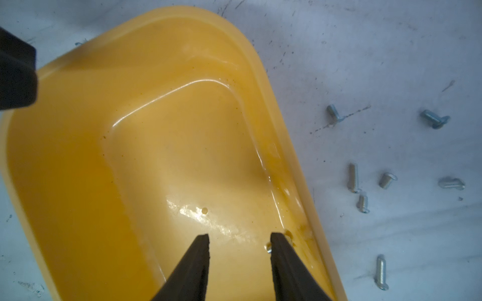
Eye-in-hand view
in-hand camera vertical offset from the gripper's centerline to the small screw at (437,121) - up by 4.4 cm
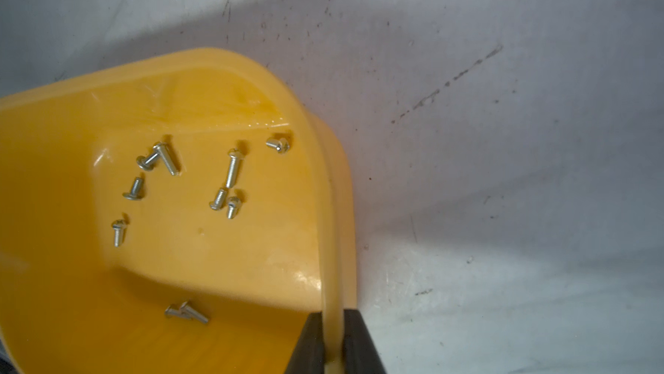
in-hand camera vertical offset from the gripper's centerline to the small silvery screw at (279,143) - up by 4.2 cm
